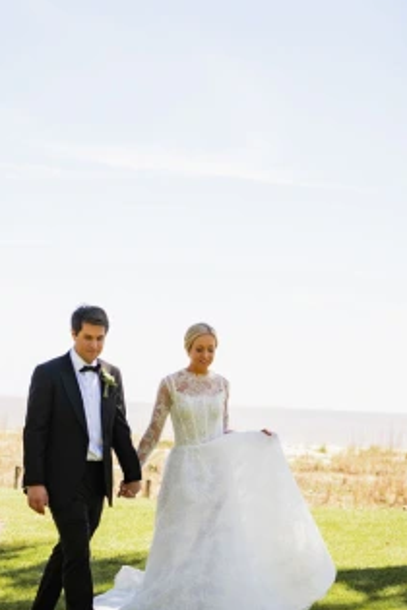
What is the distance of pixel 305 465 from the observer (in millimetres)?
26195

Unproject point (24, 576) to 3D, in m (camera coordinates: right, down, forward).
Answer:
(-1.52, 2.25, 9.14)

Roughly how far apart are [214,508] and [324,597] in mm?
1863

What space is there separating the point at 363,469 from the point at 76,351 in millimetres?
19661

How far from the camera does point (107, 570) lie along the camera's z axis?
30.6 feet

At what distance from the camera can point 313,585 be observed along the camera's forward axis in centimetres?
744

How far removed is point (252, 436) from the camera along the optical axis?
7178 millimetres

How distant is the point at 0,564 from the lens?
31.6ft

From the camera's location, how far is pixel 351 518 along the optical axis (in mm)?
12380

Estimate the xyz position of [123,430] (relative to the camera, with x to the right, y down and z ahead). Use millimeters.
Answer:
(-507, 774, 6713)

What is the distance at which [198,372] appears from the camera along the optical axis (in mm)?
7185

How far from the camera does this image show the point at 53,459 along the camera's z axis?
6446 millimetres

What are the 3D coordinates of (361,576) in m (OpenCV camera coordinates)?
(1.30, 2.23, 9.25)

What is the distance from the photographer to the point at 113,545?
10.5 metres
